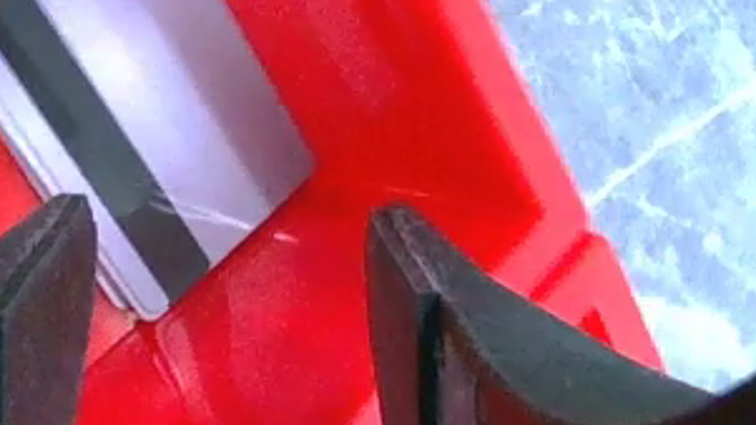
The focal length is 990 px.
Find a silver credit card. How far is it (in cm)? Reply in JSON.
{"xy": [111, 69], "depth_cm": 21.0}
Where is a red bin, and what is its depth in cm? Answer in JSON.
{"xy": [275, 358], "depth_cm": 19.5}
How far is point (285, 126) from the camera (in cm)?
23.3
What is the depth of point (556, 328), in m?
0.093
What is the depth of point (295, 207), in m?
0.232
